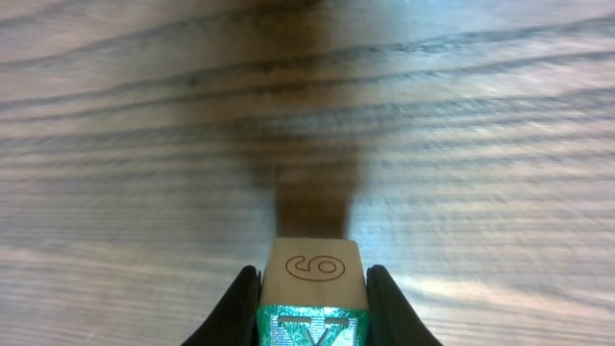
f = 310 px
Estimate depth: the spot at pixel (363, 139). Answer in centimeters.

10.4 centimetres.

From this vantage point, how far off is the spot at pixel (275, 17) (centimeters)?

8.9 centimetres.

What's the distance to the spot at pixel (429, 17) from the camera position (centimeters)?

8.7 centimetres.

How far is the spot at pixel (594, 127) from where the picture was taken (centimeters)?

9.9 centimetres.

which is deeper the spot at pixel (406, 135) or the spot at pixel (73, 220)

The spot at pixel (73, 220).

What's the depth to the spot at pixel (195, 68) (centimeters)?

9.6 centimetres.

